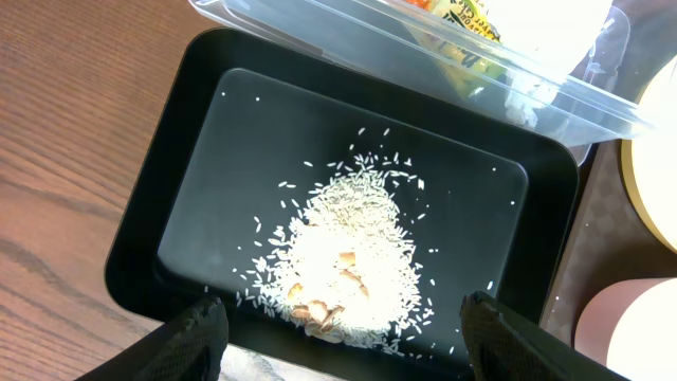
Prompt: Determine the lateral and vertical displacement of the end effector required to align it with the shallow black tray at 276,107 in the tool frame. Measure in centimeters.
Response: Left 4.7 centimetres and up 1.6 centimetres.

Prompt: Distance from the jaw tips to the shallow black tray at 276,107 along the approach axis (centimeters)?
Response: About 18.4 centimetres.

